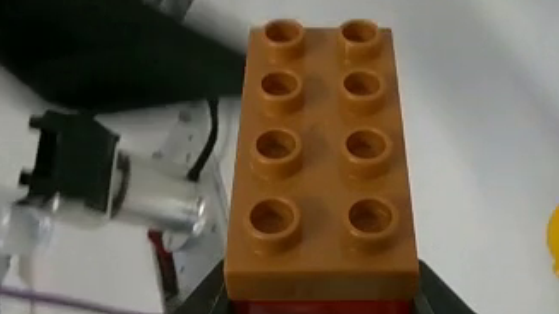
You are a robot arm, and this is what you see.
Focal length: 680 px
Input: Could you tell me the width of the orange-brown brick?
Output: 0.031 metres.
